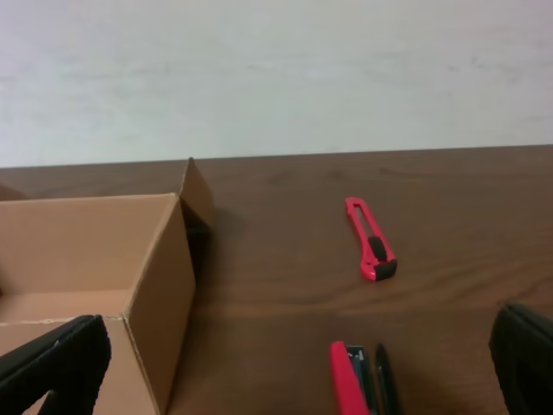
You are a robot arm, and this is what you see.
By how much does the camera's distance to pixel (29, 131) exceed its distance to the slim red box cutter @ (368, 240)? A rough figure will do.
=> about 198mm
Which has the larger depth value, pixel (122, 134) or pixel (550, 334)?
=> pixel (122, 134)
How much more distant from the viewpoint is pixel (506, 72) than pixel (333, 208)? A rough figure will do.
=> about 80mm
